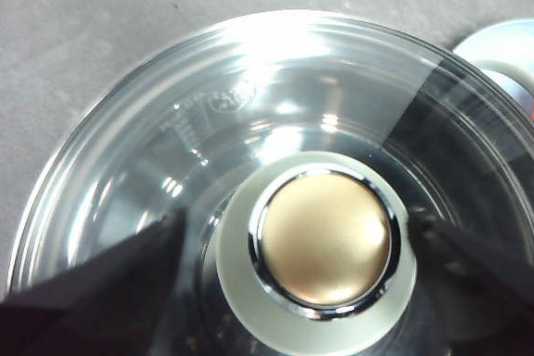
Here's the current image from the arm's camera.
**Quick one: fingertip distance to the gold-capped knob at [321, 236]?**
My estimate: 0.009m.

